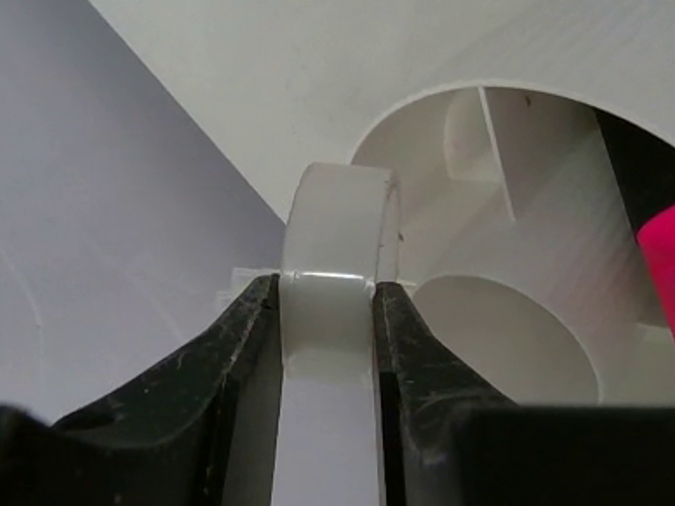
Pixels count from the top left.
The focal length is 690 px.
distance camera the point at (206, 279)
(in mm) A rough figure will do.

457 millimetres

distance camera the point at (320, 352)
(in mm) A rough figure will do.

147 millimetres

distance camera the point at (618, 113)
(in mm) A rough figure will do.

151 millimetres

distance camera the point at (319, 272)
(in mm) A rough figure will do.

139 millimetres

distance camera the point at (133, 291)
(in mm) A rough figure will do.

433 millimetres

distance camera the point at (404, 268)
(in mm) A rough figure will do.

243 millimetres

